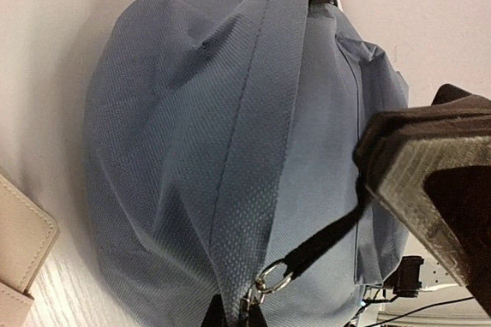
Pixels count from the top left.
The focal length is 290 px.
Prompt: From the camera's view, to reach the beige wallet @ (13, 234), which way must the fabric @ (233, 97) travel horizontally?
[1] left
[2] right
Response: [1] left

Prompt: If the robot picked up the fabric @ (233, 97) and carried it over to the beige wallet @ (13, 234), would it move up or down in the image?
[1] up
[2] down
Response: [2] down

